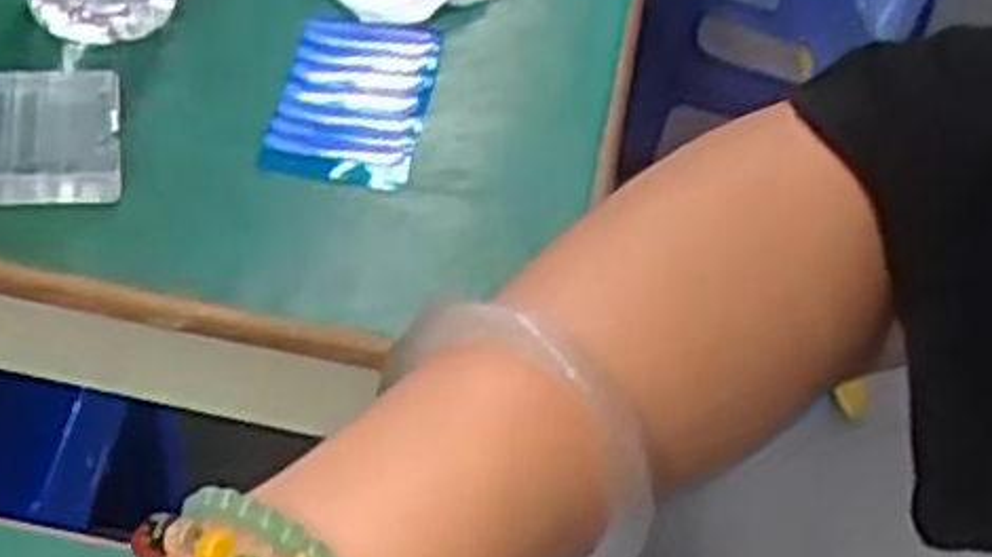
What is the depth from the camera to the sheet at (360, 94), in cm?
54.2
